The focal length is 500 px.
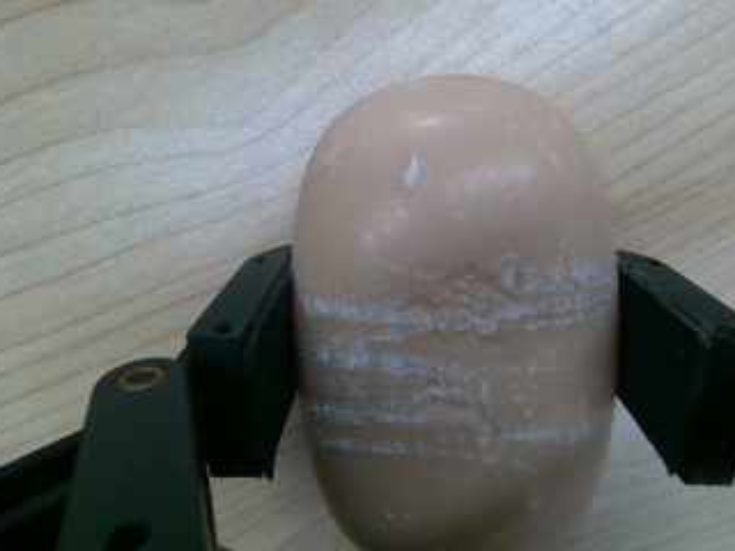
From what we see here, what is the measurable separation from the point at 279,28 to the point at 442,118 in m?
0.049

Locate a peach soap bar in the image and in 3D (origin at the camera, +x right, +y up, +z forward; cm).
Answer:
(453,311), at (1.2, -0.5, 6.8)

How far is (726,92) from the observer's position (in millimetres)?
96

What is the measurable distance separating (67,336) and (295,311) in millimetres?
65

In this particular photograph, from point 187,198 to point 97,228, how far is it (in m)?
0.021

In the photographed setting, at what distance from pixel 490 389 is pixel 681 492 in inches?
2.87

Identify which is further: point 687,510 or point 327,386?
point 687,510

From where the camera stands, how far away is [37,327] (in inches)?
4.51

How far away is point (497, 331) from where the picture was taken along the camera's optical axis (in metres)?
0.068

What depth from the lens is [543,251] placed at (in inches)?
2.66

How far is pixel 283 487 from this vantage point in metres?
0.115

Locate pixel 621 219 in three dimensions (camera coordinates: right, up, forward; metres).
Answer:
(0.053, 0.012, 0.101)

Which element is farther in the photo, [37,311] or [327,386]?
[37,311]

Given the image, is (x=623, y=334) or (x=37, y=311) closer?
(x=623, y=334)

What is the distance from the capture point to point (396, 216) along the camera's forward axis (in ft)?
0.227

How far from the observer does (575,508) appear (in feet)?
0.251

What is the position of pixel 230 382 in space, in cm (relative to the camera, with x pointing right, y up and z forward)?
(-1.8, -1.4, 6.9)

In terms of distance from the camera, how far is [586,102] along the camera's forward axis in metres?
0.098
